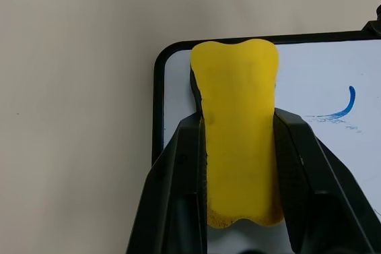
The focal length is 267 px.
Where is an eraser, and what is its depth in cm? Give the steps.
Location: (234, 103)
Edges: (234, 44), (241, 218)
Apparent span = sqrt((241 - 234)^2 + (218 - 44)^2) = 174 px
True span ≈ 6.1 cm
Depth = focal length * true span / apparent span = 267 * 6.1 / 174 = 9.4 cm
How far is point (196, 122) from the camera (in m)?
0.090
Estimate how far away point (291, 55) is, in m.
0.118
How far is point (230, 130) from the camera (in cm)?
9.4
